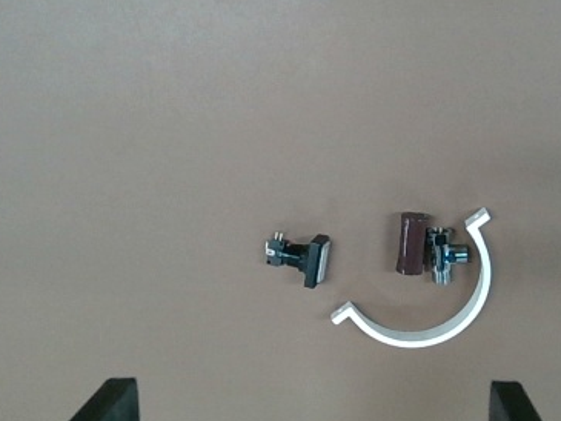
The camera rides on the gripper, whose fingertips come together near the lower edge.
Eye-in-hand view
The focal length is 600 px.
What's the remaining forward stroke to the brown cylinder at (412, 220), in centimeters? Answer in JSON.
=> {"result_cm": 44.0}
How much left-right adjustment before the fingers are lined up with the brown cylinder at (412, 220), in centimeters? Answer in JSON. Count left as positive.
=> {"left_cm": -7.2}
